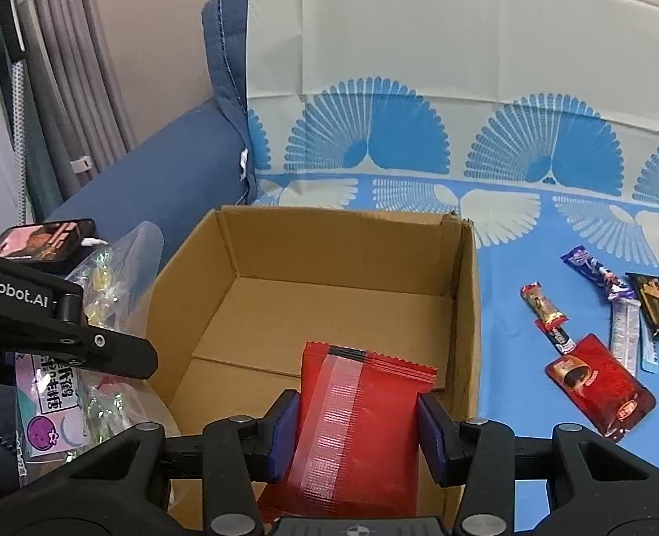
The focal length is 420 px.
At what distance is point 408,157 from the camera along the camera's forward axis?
0.674m

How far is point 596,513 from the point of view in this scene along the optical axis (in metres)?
0.049

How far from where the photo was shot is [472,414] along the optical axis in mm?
230

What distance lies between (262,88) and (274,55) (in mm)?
60

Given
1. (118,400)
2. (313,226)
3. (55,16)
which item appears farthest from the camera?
(55,16)

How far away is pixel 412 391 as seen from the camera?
0.428 ft

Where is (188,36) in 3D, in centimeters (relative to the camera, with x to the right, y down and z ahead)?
(-33.3, -54.0, 85.2)

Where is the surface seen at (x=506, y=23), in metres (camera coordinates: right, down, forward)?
(0.257, -0.376, 0.529)

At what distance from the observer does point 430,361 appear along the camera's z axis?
395mm

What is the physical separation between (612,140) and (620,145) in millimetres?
17

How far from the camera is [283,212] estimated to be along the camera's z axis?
457mm

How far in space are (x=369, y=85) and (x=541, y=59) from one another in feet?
0.904

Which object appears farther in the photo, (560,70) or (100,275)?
(560,70)

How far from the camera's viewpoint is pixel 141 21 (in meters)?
0.844

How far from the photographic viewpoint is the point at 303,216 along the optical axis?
0.453 meters

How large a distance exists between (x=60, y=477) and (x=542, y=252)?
0.590m

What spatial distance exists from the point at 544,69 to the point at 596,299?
35.8 centimetres

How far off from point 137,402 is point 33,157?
0.848 meters

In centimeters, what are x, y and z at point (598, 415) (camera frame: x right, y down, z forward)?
(26.0, 14.0, 33.6)

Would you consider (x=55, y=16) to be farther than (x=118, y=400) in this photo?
Yes

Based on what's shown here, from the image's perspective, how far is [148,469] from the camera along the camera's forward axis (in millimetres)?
71

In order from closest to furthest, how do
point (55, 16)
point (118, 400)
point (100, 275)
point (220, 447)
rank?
1. point (220, 447)
2. point (118, 400)
3. point (100, 275)
4. point (55, 16)

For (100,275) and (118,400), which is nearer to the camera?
(118,400)
